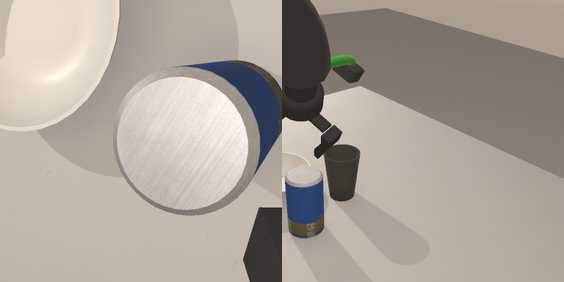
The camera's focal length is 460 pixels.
Compare the depth of the bowl at (20,40) and the can at (197,134). Which is farther?
Answer:
It would be the bowl.
What distance separates point (56,270) from the camera? [centimetres]
Answer:
Estimated at 38.9 centimetres.
Could you figure out which of point (89,117) and point (247,128) is farther away?
Answer:
Point (89,117) sits farther back.
What distance separates point (210,88) from the camera? [centimetres]
Answer:
Around 18.7 centimetres.
Please report the distance between the lens and point (77,131). [centimetres]
Answer:
I'd estimate 35.6 centimetres.
What is the distance between the can at (197,134) and the bowl at (20,40), measured point to point? [centimetres]
Answer:
Close to 21.6 centimetres.
